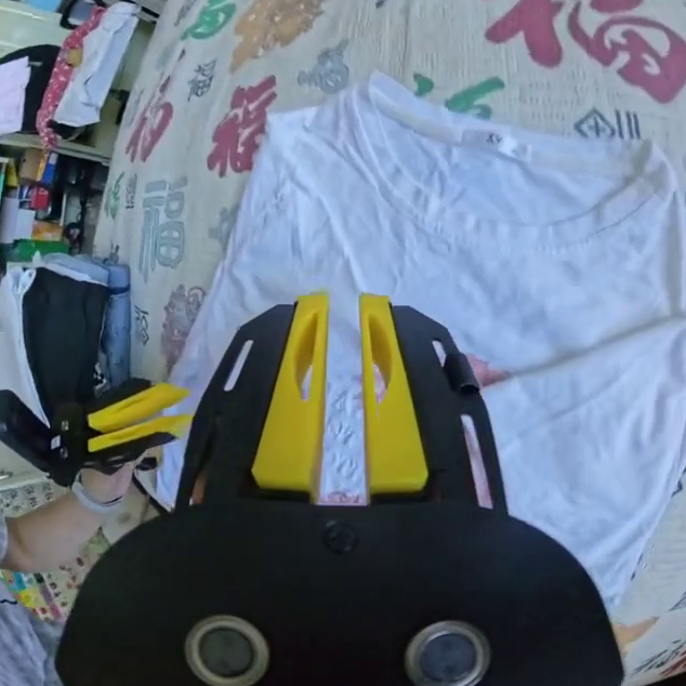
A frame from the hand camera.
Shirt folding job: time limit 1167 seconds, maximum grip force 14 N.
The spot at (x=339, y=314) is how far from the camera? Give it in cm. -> 25.1 centimetres.
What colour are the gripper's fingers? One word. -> Yellow
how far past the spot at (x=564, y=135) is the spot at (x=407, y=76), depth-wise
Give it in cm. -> 4.3 centimetres.
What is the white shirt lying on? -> The white shirt is lying on a cream cover printed with Chinese characters.
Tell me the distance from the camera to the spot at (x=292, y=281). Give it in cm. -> 27.0 centimetres.
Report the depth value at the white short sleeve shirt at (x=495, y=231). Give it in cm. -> 17.9 centimetres.
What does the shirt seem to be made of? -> Soft, thin fabric
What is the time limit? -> 1167 seconds
